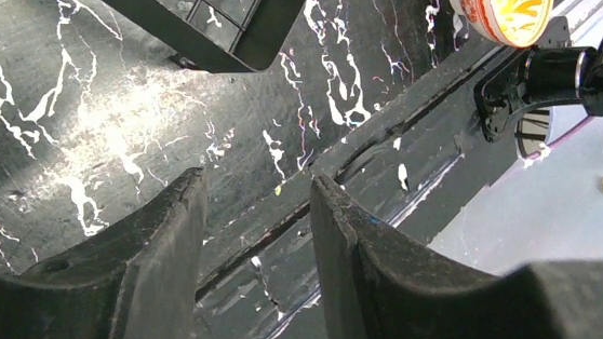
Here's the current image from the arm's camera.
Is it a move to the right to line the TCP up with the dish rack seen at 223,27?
no
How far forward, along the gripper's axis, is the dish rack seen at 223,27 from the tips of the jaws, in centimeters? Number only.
16.3
